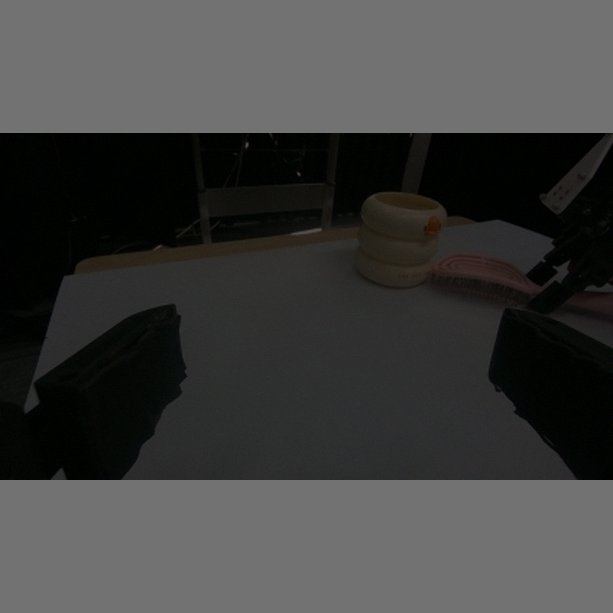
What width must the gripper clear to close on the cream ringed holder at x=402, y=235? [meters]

0.097

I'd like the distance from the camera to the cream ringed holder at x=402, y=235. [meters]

0.358

